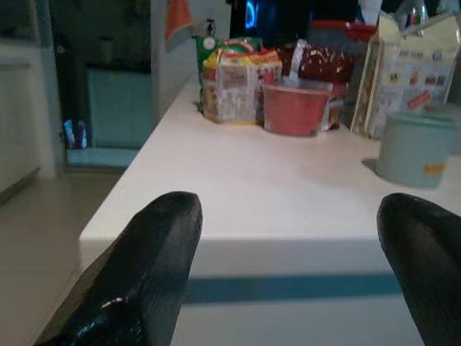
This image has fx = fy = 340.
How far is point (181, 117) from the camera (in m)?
0.645
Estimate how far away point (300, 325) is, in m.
0.306
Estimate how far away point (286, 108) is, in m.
0.573
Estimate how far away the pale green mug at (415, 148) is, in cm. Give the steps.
Actual size: about 7.6 cm
Edges: (382, 140), (449, 156)
Size in pixels = sqrt((449 - 382)^2 + (156 - 140)^2) = 69 px
Depth = focal length * actual size / size in pixels = 340 * 7.6 / 69 = 37.4 cm
